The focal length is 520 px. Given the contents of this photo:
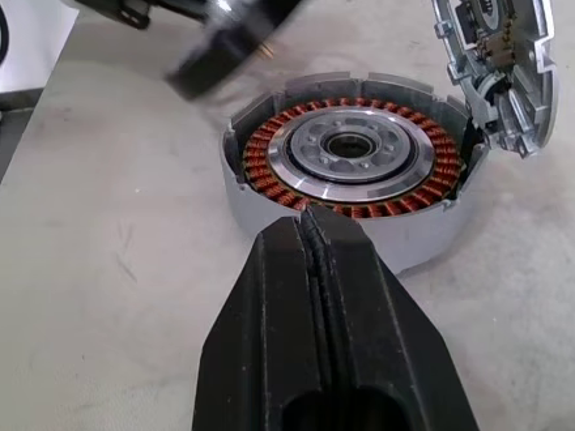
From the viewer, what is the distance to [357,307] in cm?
6.7

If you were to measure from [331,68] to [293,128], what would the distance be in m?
0.097

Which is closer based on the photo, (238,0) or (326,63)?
(238,0)

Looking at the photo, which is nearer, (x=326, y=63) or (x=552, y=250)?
(x=552, y=250)

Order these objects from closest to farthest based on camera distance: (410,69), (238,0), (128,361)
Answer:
(128,361) → (238,0) → (410,69)

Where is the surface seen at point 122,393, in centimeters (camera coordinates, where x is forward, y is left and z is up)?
(15.1, 4.8, -5.2)

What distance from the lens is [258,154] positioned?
0.622 feet

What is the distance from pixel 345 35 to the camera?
0.312m

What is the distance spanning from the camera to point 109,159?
0.240 metres

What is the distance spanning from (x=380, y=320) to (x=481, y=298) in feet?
0.359

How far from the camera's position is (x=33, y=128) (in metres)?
0.265

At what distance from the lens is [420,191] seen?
173 millimetres

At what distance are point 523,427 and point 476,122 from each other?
9.7 centimetres

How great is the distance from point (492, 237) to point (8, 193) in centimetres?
20.2

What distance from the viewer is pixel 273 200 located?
0.168 metres

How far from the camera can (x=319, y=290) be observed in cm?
7.4

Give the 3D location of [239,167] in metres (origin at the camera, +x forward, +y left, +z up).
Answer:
(0.187, 0.017, 0.018)

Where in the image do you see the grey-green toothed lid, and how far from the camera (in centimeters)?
(485, 0), 15.0 centimeters
